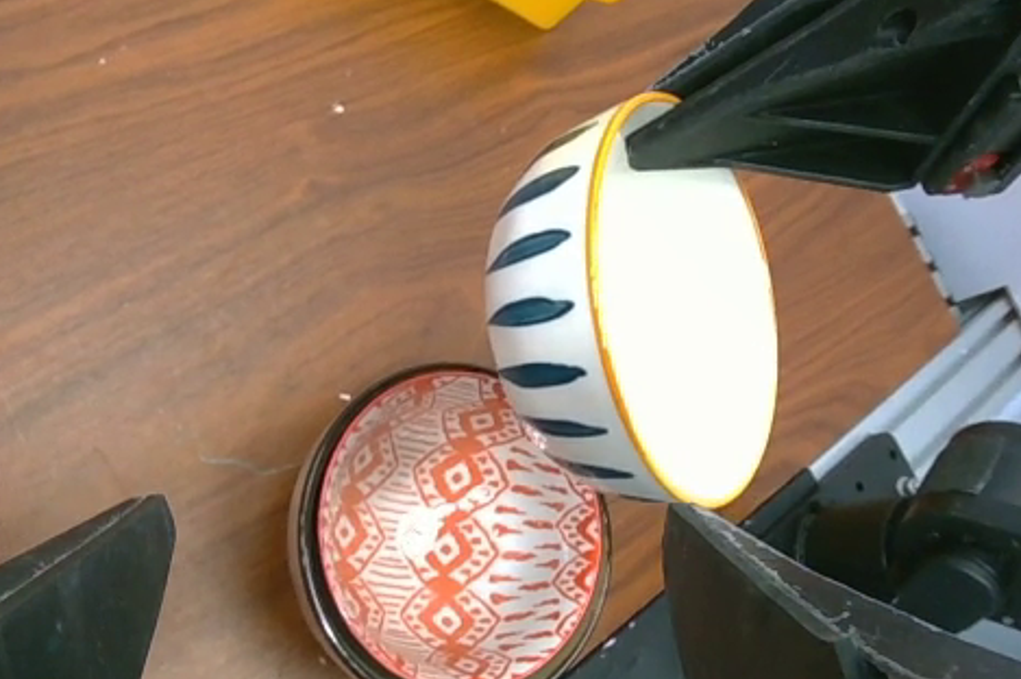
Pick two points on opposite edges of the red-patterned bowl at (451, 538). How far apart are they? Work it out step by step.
True size ≈ 12.6 cm
Edge pixels: (334, 427), (553, 677)
Size in the image = sqrt((553 - 334)^2 + (677 - 427)^2) = 332 px
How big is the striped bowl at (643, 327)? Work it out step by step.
True size ≈ 9.8 cm
Edge pixels: (602, 114), (657, 500)
Size in the image = sqrt((657 - 602)^2 + (500 - 114)^2) = 390 px
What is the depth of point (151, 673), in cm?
31.6
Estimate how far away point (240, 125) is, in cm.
38.1
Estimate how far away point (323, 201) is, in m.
0.391
